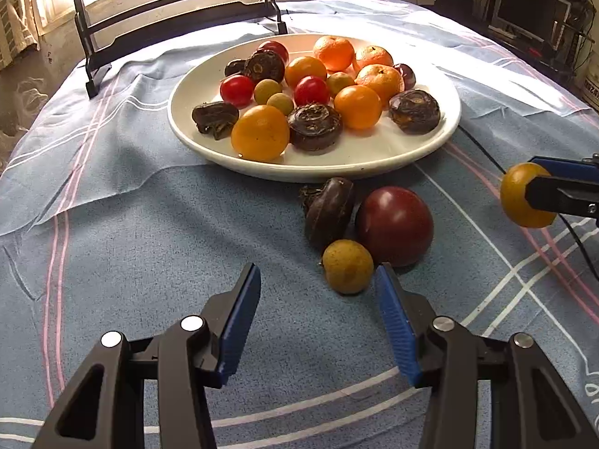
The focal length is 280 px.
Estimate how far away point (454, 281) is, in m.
0.14
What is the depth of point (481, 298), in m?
0.13
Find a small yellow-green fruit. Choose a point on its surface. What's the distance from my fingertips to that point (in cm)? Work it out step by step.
Where the fingertips would meet: pixel (316, 273), depth ≈ 13.1 cm
Small yellow-green fruit: pixel (348, 266), depth ≈ 12.7 cm
Ahead = object depth - fingertip depth = 12.7 - 13.1 = -0.4 cm
Right of the fingertips ≈ 1.5 cm
Down from the fingertips ≈ -0.4 cm
Straight-line distance = sqrt(ahead^2 + right^2 + down^2) = sqrt((-0.4)^2 + 1.5^2 + (-0.4)^2) = 1.6 cm
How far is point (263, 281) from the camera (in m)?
0.14
